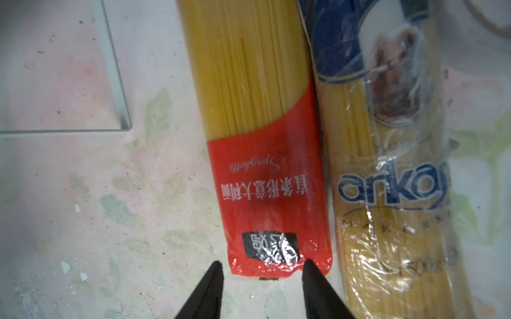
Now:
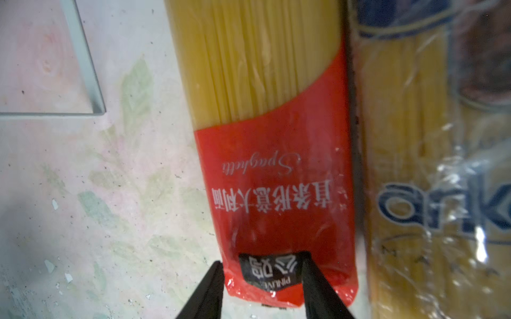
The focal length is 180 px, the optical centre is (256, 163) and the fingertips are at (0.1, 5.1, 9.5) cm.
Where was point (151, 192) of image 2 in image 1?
[166, 193]
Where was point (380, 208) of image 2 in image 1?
[340, 192]
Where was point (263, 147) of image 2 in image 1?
[259, 152]
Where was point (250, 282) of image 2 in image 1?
[251, 256]
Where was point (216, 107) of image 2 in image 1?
[226, 124]
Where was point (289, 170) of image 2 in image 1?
[278, 167]
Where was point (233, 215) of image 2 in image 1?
[237, 203]
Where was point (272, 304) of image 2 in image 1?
[268, 275]
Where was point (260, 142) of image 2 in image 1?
[258, 148]
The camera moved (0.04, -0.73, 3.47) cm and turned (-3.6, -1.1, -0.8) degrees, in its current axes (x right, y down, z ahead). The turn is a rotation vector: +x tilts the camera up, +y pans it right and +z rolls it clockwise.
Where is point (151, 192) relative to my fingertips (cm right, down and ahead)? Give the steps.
Match in image 1: (166, 193)
Lens distortion: small
Corrected for the turn = (166, 193) rotated by (3.6, 1.1, 0.8) degrees = (171, 180)
Shift in x = 171 - 151 = 20 px
Pixels from centre = 171 - 256 = -85 px
Depth = (focal length * move right - pixels from centre * move ahead) / shift = (180 * 0.04 - (-85) * 3.47) / 20 = (7.2 - (-294.95)) / 20 = 302.15 / 20 = 15.1 cm
Right of the camera ~ -8.9 cm
Down from the camera ~ 2.3 cm
From the fingertips = (right, down, depth) - fingertips = (-8.9, 2.3, 15.1) - (0.1, 5.1, 9.5) = (-9.0, -2.8, 5.6) cm
Would closing now pinch that exact spot? no
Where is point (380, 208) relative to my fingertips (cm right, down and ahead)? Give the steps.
Match in image 1: (340, 192)
Lens distortion: small
Corrected for the turn = (340, 192) rotated by (3.6, 1.1, 0.8) degrees = (343, 182)
Shift in x = 343 - 380 = -37 px
Pixels from centre = 343 - 256 = 87 px
Depth = (focal length * move right - pixels from centre * move ahead) / shift = (180 * 0.04 - 87 * 3.47) / (-37) = (7.2 - 301.89) / (-37) = -294.69 / (-37) = 8.0 cm
Right of the camera = (x - centre x) * depth / focal length = (380 - 256) * 8.0 / 180 = 5.5 cm
Down from the camera = (y - centre y) * depth / focal length = (208 - 163) * 8.0 / 180 = 2.0 cm
From the fingertips = (right, down, depth) - fingertips = (5.5, 2.0, 8.0) - (0.1, 5.1, 9.5) = (5.4, -3.1, -1.5) cm
Would closing now pinch that exact spot? no
